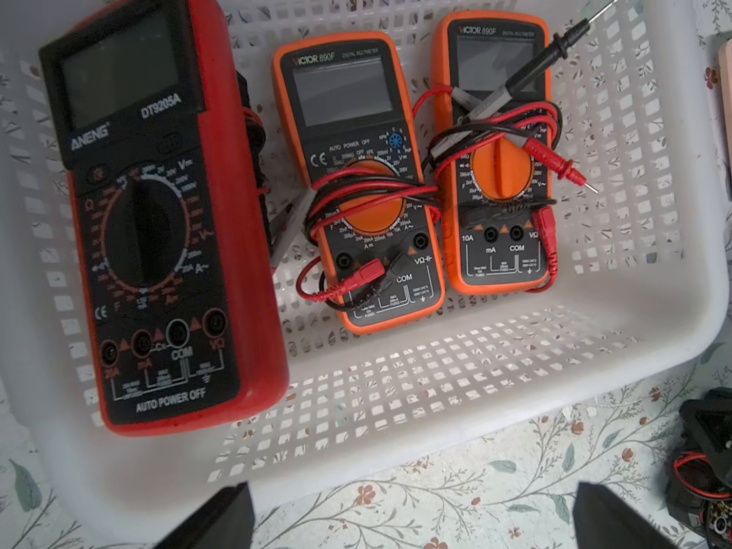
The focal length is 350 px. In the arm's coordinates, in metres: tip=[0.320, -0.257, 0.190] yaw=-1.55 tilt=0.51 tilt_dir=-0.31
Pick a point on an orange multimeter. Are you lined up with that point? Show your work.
Orange multimeter: at (369, 181)
Where the gripper would land: (376, 402)
Gap right in the picture ~ -0.002 m
Gap up in the picture ~ 0.123 m
Picture right, in the arm's axes = (cos(yaw), sin(yaw)) = (cos(-1.55), sin(-1.55)) = (0.021, -1.000)
Picture up, in the arm's axes = (-sin(yaw), cos(yaw)) = (1.000, 0.021)
Move = gap right * picture right + gap up * picture up = -0.002 * (0.021, -1.000) + 0.123 * (1.000, 0.021) = (0.123, 0.005) m
New position = tip + move = (0.320, -0.257) + (0.123, 0.005) = (0.443, -0.252) m
Distance to move = sqrt(0.123**2 + 0.005**2) = 0.123 m
Lined up (within 0.02 m)? 0.123 >= 0.02, so no
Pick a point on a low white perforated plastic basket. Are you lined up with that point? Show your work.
Low white perforated plastic basket: at (663, 341)
Where the gripper would land: (376, 402)
Gap right in the picture ~ 0.170 m
Gap up in the picture ~ 0.031 m
Picture right, in the arm's axes = (cos(yaw), sin(yaw)) = (cos(-1.55), sin(-1.55)) = (0.021, -1.000)
Picture up, in the arm's axes = (-sin(yaw), cos(yaw)) = (1.000, 0.021)
Move = gap right * picture right + gap up * picture up = 0.170 * (0.021, -1.000) + 0.031 * (1.000, 0.021) = (0.035, -0.169) m
New position = tip + move = (0.320, -0.257) + (0.035, -0.169) = (0.355, -0.426) m
Distance to move = sqrt(0.035**2 + (-0.169)**2) = 0.173 m
Lined up (within 0.02 m)? 0.173 >= 0.02, so no
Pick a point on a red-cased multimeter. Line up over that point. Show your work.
Red-cased multimeter: at (156, 223)
Where the gripper would land: (376, 402)
Gap right in the picture ~ -0.096 m
Gap up in the picture ~ 0.085 m
Picture right, in the arm's axes = (cos(yaw), sin(yaw)) = (cos(-1.55), sin(-1.55)) = (0.021, -1.000)
Picture up, in the arm's axes = (-sin(yaw), cos(yaw)) = (1.000, 0.021)
Move = gap right * picture right + gap up * picture up = -0.096 * (0.021, -1.000) + 0.085 * (1.000, 0.021) = (0.083, 0.098) m
New position = tip + move = (0.320, -0.257) + (0.083, 0.098) = (0.403, -0.159) m
Distance to move = sqrt(0.083**2 + 0.098**2) = 0.128 m
Lined up to begin with (within 0.02 m)? 0.128 >= 0.02, so no
